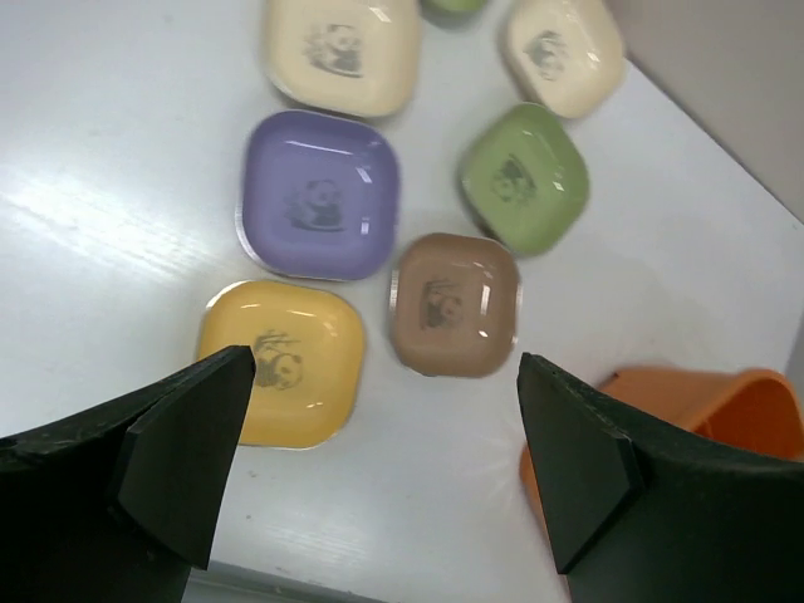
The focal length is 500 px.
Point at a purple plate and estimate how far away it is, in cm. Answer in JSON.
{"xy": [319, 207], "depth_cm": 46.5}
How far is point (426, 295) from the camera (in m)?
0.514
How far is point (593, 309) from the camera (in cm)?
60.5
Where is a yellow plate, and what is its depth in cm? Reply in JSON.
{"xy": [305, 336], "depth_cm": 46.4}
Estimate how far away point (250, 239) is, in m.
0.437
